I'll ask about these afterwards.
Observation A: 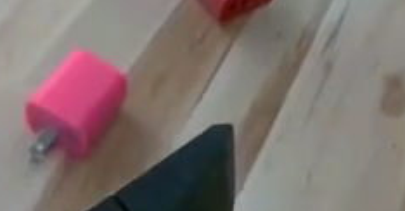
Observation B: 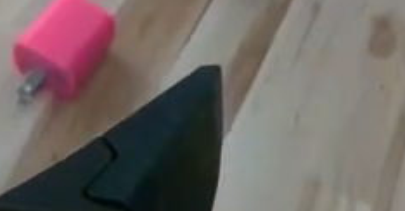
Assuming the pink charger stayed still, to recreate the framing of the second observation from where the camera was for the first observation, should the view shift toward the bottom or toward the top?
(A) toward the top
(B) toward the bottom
B
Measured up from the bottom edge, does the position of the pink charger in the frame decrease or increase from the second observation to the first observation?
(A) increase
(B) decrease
B
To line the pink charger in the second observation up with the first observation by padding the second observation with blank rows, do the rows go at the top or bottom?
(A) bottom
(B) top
B
